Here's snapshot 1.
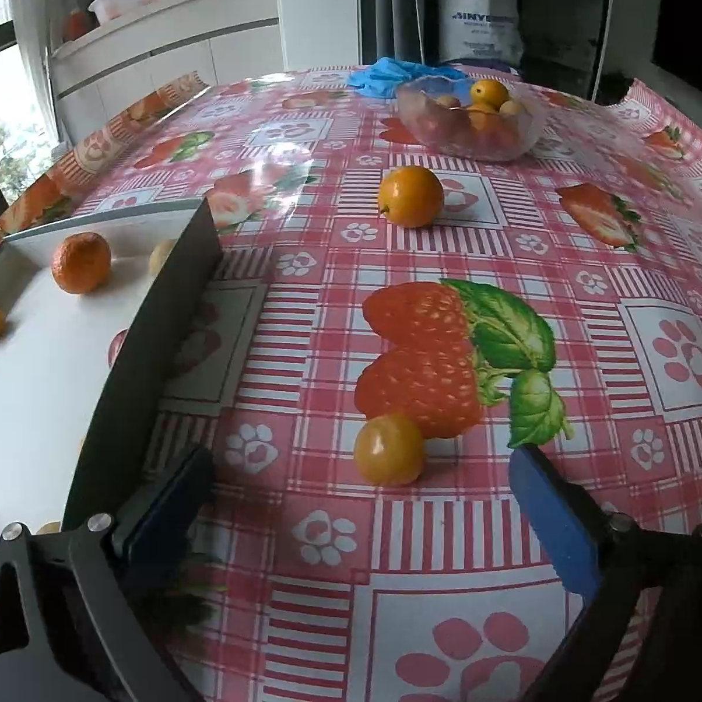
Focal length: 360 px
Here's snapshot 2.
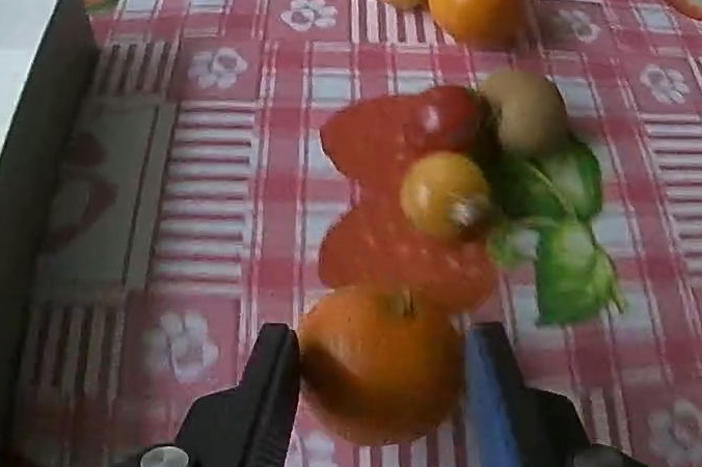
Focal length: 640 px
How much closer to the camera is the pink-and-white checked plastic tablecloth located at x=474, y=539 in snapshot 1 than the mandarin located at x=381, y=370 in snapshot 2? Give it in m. 0.021 m.
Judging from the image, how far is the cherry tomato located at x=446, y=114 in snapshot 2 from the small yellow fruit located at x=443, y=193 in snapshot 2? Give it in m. ~0.024 m.
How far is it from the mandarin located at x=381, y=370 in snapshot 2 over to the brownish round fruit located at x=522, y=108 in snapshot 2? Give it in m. ~0.088 m.
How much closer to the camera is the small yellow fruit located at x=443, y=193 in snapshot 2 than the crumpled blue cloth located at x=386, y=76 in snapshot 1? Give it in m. 0.188 m.
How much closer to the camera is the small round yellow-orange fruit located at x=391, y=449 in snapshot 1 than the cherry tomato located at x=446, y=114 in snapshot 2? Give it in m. 0.072 m.
